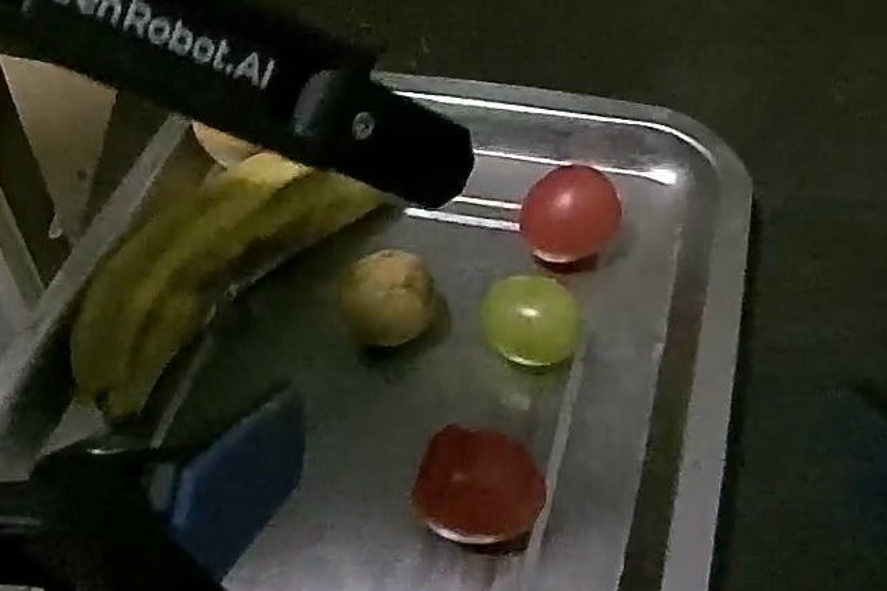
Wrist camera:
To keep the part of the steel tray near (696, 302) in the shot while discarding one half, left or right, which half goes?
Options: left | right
left

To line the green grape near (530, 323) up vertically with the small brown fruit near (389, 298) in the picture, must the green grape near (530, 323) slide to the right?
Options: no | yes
no

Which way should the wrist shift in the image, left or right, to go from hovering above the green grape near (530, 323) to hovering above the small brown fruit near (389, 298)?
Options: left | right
left

